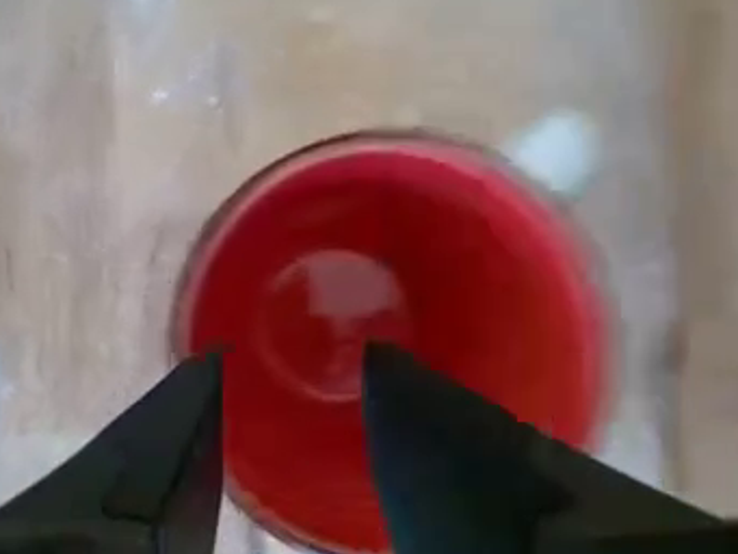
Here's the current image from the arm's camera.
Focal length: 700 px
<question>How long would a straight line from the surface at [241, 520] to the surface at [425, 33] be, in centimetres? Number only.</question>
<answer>18.0</answer>
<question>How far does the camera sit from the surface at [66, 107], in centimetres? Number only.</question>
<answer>23.1</answer>
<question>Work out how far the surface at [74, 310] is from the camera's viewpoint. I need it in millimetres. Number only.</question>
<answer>227</answer>
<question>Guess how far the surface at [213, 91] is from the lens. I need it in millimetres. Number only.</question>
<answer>239</answer>
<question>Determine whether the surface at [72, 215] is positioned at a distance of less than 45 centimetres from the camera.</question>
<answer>yes</answer>
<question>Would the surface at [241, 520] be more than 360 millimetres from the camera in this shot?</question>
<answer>no</answer>
